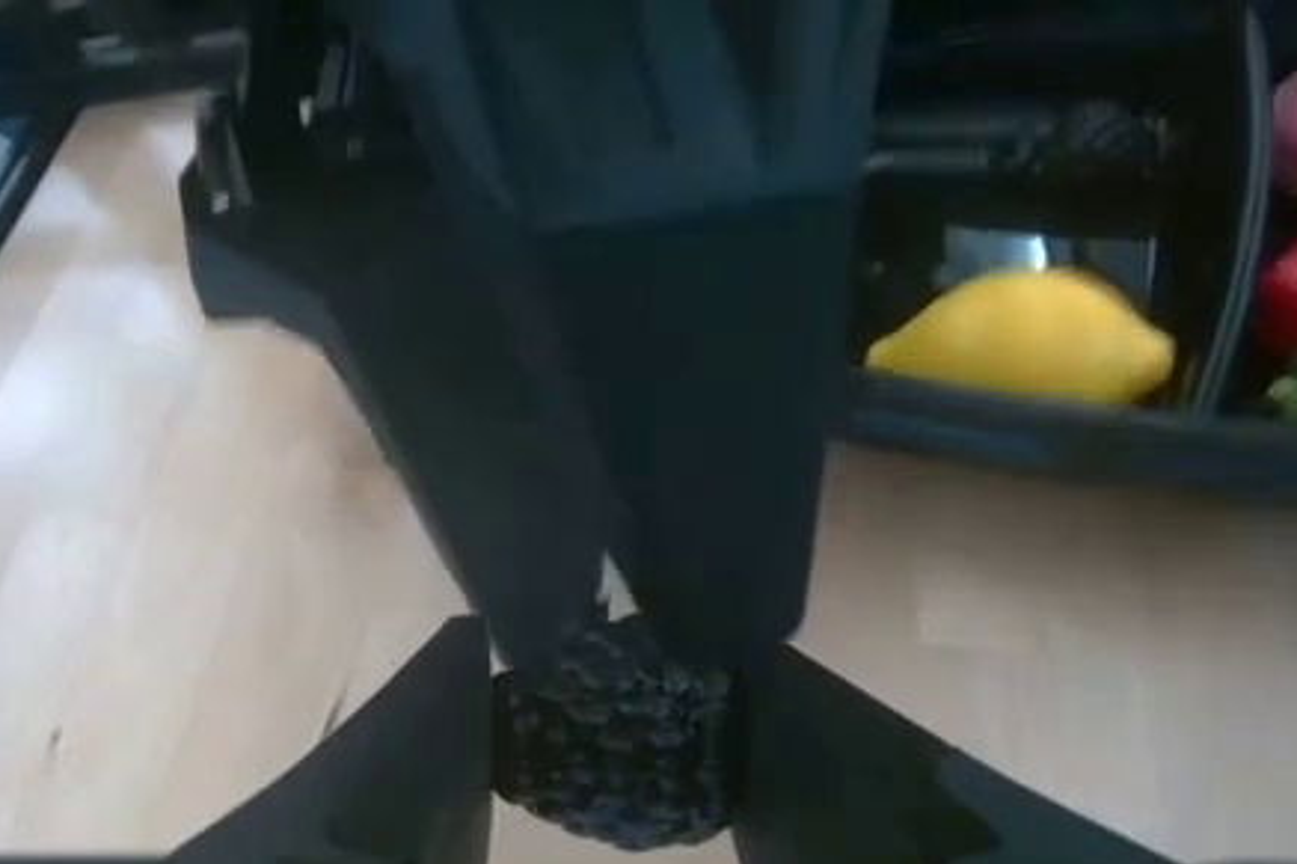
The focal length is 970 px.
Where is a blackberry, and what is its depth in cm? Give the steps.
Pixel: (609, 740)
Edges: (615, 622), (615, 844)
Span in pixels = 844 - 622 = 222 px
Actual span ≈ 2.2 cm
Distance from the camera = focal length * actual span / span in pixels = 970 * 2.2 / 222 = 9.6 cm
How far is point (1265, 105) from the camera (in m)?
0.228
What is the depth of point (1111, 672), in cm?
21.3
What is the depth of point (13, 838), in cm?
26.7
